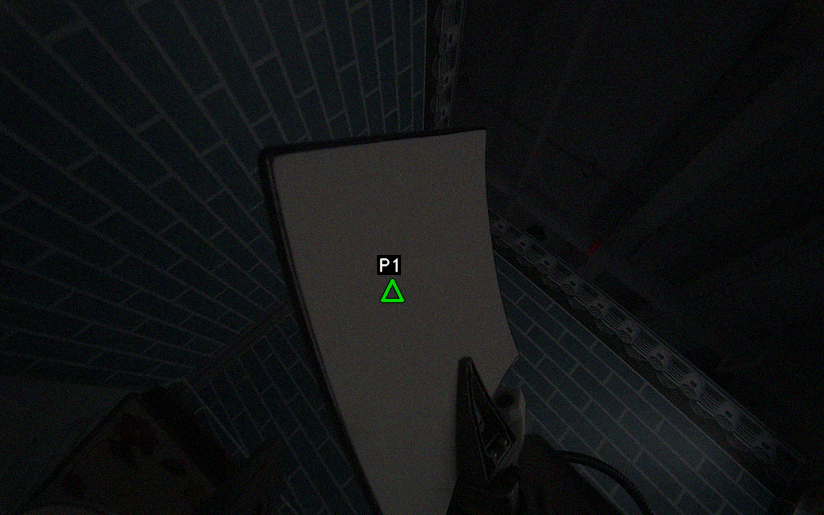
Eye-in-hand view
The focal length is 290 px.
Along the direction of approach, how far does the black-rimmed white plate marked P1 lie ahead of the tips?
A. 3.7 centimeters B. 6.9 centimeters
B. 6.9 centimeters
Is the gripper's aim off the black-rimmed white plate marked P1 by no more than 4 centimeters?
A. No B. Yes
B. Yes
